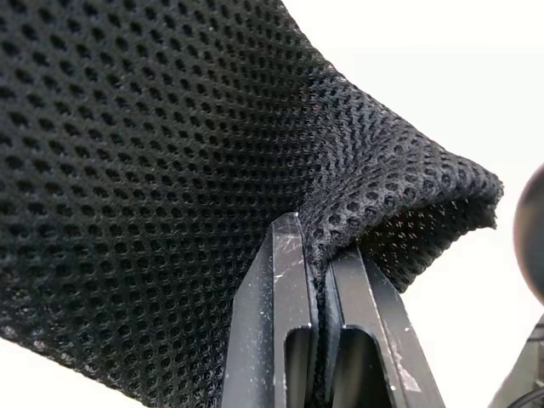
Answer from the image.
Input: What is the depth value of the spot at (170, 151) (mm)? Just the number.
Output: 81
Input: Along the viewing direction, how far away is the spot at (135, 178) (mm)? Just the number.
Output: 75
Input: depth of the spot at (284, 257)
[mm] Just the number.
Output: 67
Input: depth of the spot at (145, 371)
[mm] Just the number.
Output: 82
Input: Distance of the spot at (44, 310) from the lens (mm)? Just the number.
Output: 67
